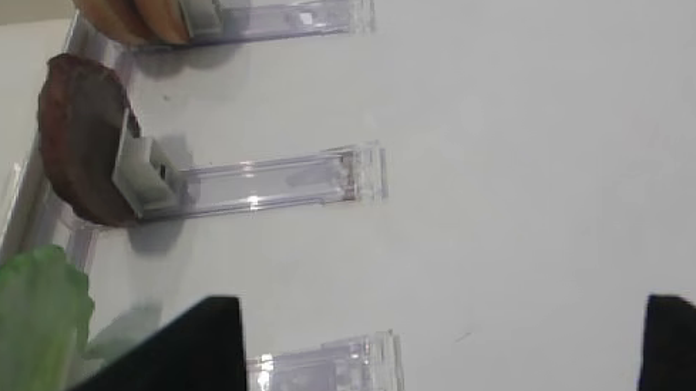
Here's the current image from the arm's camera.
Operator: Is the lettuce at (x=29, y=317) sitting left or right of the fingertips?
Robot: Left.
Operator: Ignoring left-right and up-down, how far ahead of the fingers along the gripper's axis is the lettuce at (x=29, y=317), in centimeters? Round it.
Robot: Around 12 centimeters.
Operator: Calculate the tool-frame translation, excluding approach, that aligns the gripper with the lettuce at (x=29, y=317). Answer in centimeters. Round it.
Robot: Left by 15 centimeters, down by 7 centimeters.
